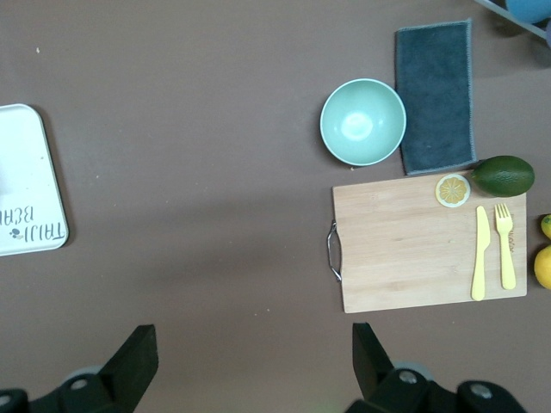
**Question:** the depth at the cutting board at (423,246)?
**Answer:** about 23.2 inches

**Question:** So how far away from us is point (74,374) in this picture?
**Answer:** about 26.2 inches

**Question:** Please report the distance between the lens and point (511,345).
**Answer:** about 24.4 inches

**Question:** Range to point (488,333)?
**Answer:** about 24.4 inches

